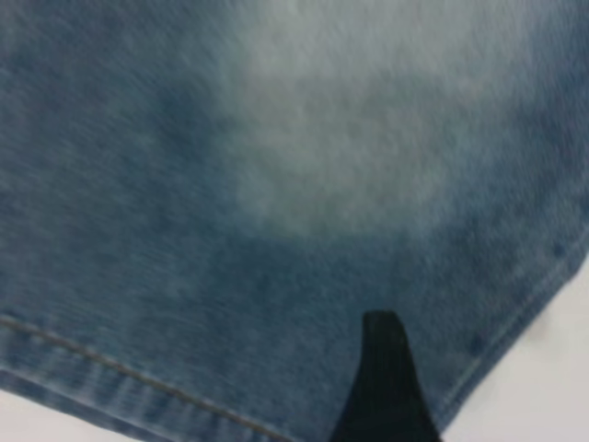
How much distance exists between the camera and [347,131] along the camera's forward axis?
0.615 feet

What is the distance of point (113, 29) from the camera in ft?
0.565

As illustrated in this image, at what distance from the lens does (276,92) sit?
182mm

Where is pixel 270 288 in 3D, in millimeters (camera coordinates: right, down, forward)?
(-11, 22, 200)

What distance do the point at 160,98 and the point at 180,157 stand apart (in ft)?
0.063

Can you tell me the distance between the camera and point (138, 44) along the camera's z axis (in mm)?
174

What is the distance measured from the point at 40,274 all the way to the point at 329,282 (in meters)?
0.097

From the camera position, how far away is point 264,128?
0.184 m

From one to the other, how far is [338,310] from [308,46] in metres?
0.092

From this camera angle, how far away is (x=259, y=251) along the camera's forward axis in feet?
0.639

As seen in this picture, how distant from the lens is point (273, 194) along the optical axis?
190mm

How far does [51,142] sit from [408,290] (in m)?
0.130

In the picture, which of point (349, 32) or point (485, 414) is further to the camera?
point (485, 414)

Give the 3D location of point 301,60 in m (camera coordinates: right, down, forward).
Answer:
(0.000, -0.054, 0.181)

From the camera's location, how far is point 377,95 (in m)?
0.186

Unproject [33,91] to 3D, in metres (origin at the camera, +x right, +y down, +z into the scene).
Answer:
(-0.081, -0.042, 0.173)

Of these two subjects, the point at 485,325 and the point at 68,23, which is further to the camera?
the point at 485,325

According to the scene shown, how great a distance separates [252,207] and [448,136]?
70mm

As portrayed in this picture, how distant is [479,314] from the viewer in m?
0.210

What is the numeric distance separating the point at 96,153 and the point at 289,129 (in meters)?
0.062
